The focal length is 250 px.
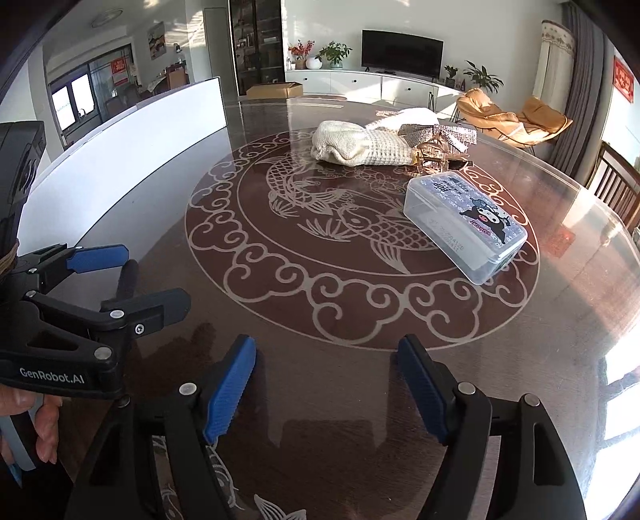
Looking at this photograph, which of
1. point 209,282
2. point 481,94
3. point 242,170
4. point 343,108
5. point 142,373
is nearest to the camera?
point 142,373

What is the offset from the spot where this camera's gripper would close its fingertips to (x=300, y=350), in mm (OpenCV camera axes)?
(-14, 4, 0)

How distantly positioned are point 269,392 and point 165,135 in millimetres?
364

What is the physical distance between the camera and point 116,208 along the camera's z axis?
0.234 meters

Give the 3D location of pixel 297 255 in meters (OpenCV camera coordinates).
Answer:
(-0.018, -0.014, 0.171)

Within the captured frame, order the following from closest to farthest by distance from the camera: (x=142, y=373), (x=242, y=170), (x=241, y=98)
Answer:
1. (x=142, y=373)
2. (x=242, y=170)
3. (x=241, y=98)

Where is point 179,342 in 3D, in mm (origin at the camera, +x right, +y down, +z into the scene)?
(-89, 41, 131)

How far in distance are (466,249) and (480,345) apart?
0.065 meters

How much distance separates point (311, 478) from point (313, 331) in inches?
3.16

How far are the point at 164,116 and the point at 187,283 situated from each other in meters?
0.279

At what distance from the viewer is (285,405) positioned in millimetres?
111

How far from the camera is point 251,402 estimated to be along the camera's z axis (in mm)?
111

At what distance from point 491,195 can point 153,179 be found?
44.0 cm

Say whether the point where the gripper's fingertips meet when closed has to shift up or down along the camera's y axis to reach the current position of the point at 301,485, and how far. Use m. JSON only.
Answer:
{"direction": "down", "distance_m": 0.062}

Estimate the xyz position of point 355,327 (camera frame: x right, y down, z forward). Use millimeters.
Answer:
(18, 29, 137)

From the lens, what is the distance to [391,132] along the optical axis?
0.242 metres

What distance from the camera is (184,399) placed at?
0.206ft

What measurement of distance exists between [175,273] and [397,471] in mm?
193

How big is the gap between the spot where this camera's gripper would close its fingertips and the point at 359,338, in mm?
19

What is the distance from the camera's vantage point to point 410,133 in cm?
23.3

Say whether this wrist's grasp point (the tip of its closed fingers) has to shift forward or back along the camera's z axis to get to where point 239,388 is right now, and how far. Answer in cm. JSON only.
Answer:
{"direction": "back", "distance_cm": 3.9}

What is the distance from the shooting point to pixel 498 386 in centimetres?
10.8

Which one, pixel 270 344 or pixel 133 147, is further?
pixel 133 147

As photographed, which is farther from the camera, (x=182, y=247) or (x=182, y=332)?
(x=182, y=247)

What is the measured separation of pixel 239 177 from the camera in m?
0.244

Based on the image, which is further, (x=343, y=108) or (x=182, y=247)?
(x=343, y=108)

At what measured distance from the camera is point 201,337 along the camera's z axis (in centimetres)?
13.3
